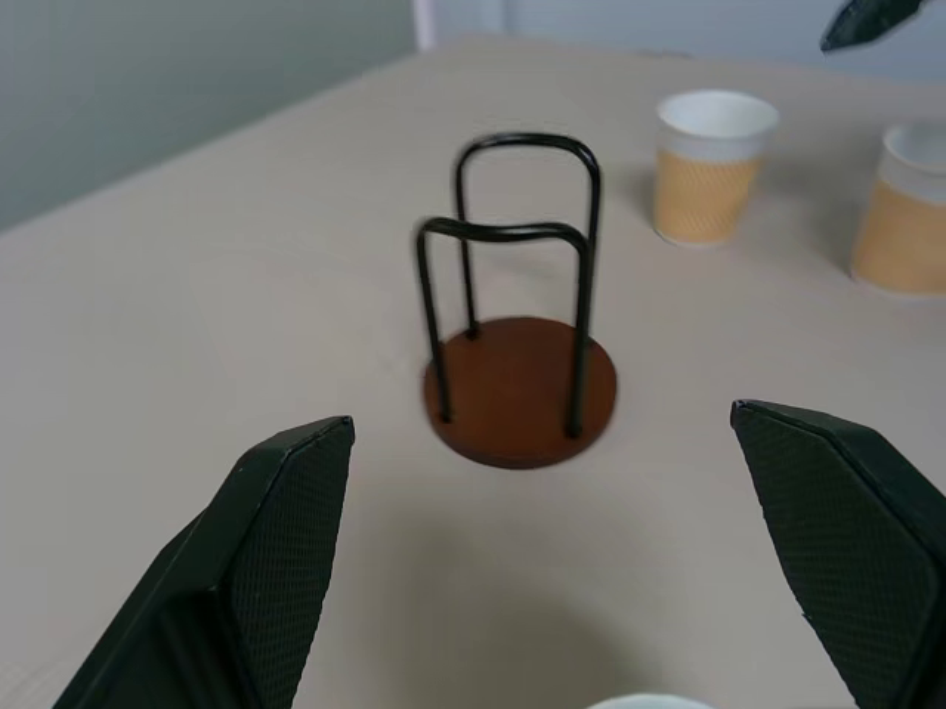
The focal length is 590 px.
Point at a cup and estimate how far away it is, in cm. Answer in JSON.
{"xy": [691, 155], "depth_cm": 35.5}
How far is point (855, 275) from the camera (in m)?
0.364
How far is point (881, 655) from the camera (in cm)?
6.6
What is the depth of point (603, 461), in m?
0.284
